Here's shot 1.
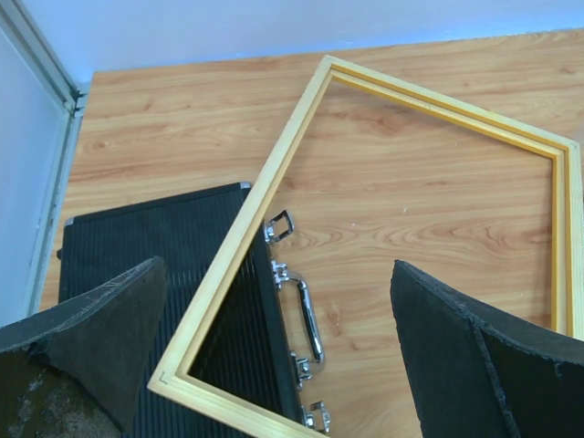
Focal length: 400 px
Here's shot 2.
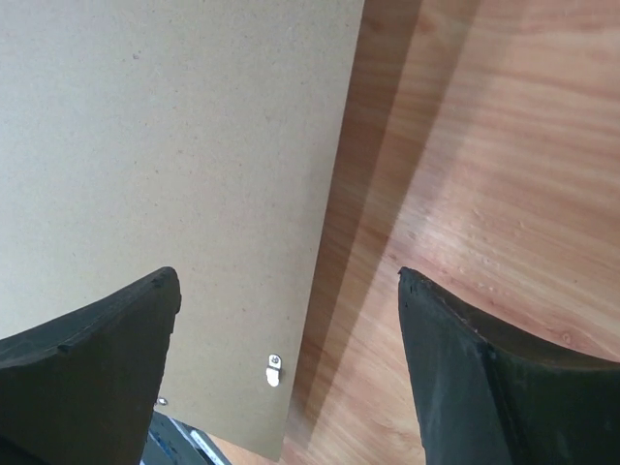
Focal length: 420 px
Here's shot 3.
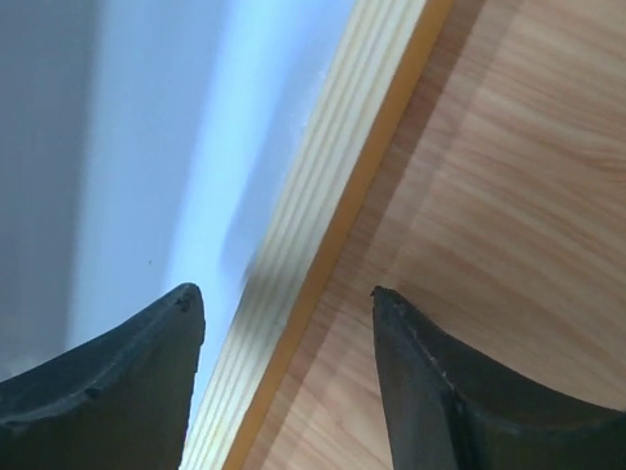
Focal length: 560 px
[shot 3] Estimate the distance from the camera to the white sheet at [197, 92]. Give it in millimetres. approx. 157 mm
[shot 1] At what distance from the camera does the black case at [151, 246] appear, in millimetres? approx. 383 mm
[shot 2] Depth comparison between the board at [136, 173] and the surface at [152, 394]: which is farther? the board at [136, 173]
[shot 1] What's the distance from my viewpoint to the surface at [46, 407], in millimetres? approx. 71 mm
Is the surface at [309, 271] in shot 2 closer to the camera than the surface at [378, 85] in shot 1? yes
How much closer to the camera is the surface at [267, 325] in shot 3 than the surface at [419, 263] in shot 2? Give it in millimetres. 64 mm
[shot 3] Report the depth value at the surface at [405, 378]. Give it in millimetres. approx. 95 mm
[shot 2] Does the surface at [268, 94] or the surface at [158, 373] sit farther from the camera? the surface at [268, 94]
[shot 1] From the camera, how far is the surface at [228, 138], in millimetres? approx. 536 mm
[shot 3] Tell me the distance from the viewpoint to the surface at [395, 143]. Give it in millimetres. approx. 139 mm
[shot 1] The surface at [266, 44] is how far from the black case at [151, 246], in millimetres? approx. 384 mm
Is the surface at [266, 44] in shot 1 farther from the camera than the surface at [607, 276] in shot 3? yes
